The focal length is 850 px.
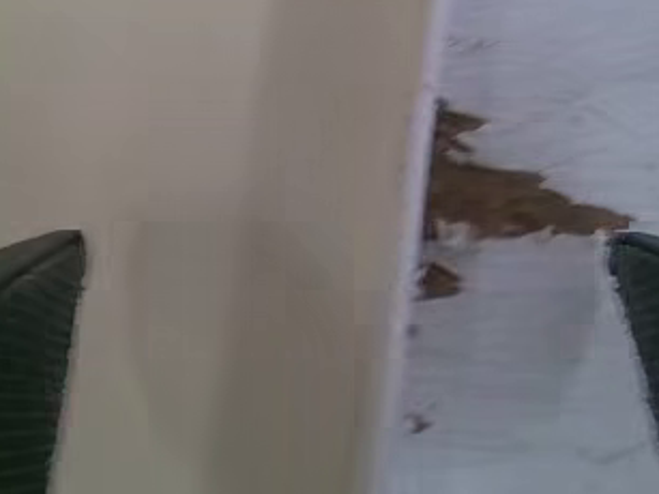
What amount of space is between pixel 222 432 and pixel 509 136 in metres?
0.056

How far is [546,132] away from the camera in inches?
4.73

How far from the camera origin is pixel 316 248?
117mm

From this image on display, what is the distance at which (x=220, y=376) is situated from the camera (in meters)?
0.114

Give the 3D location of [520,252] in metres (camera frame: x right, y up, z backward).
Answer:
(0.026, -0.001, -0.117)

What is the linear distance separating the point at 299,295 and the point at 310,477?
0.078ft

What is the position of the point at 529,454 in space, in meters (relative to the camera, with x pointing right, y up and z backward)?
(0.025, -0.026, -0.113)

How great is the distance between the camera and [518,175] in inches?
4.68

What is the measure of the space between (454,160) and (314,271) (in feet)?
0.081

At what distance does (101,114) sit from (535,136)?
0.061 metres

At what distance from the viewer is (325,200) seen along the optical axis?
11.8cm

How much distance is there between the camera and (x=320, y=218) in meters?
0.117

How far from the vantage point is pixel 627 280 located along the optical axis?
0.099m

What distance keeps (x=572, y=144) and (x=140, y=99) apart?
0.061 m

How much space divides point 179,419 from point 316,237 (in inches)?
1.19

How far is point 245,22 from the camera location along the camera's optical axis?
122 millimetres

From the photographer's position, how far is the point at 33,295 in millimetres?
82

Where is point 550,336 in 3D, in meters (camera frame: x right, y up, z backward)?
(0.029, -0.012, -0.116)
